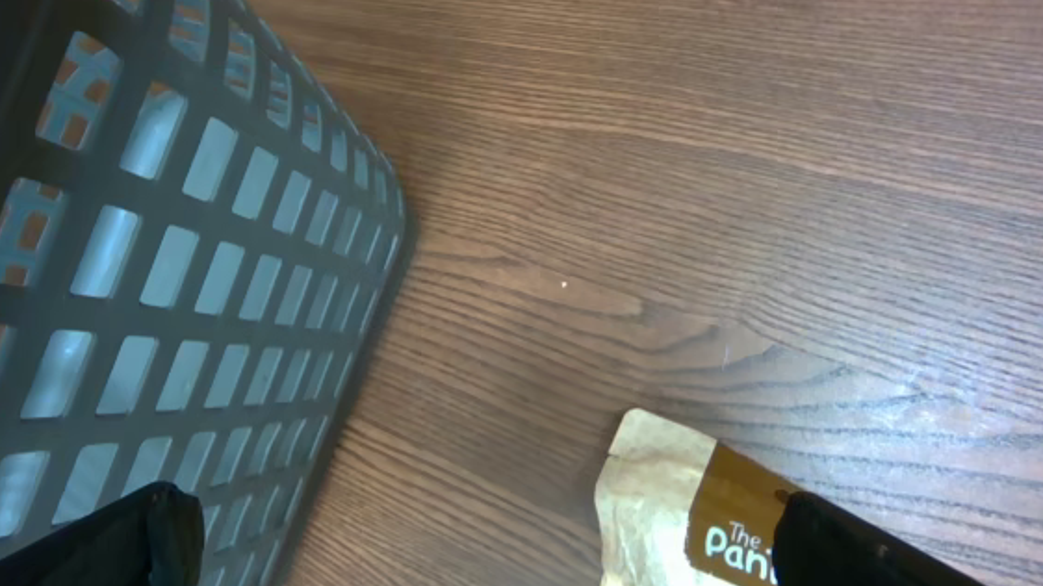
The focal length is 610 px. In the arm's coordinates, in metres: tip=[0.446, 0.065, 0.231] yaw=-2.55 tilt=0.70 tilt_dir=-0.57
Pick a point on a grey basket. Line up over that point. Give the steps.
Grey basket: at (153, 225)
Spot straight below the gripper: (618, 451)
Error right in the picture ≈ -0.113 m
Error up in the picture ≈ 0.070 m
Picture right, in the arm's axes = (cos(yaw), sin(yaw)) = (cos(-2.55), sin(-2.55)) = (-0.830, -0.558)
Picture up, in the arm's axes = (-sin(yaw), cos(yaw)) = (0.558, -0.830)
Move = error right × picture right + error up × picture up = -0.113 × (-0.830, -0.558) + 0.070 × (0.558, -0.830) = (0.133, 0.005) m
Goal = tip + move = (0.446, 0.065) + (0.133, 0.005) = (0.579, 0.070) m
Distance to move = √(0.133² + 0.005²) = 0.133 m
Lined up before the move (within 0.02 m)? 0.133 ≥ 0.02, so no
